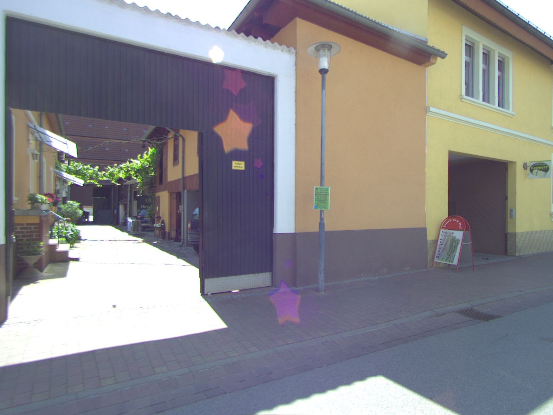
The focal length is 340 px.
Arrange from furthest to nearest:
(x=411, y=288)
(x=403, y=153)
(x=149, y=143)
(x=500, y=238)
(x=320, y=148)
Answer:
(x=500, y=238)
(x=403, y=153)
(x=411, y=288)
(x=320, y=148)
(x=149, y=143)

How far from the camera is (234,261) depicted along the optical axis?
6280 millimetres

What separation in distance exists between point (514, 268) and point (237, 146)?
31.0ft

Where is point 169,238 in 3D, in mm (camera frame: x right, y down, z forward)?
(-5433, 1530, 17191)

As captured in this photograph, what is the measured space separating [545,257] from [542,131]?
496 centimetres

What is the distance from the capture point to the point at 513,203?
12.4 metres

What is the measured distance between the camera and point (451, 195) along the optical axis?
14.2 meters

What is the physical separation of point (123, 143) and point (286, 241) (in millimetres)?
3357

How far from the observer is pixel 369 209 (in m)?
8.10

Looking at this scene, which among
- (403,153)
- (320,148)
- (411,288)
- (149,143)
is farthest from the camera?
(403,153)

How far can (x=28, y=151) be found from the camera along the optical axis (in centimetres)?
911

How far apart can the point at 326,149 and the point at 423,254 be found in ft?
13.5

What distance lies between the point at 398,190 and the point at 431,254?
2155mm

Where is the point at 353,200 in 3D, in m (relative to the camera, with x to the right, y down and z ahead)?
(1.76, -0.16, 7.79)

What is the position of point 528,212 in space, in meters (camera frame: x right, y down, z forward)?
(9.61, 0.19, 13.11)

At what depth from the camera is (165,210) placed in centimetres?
1758

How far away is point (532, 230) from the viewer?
43.4 feet

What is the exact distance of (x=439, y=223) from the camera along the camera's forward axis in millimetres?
9644

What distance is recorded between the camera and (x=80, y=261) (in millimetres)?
14365

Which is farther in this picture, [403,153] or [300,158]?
[403,153]

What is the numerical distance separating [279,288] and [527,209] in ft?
38.0

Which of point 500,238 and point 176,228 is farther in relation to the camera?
point 176,228

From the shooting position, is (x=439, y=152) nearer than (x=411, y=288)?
No
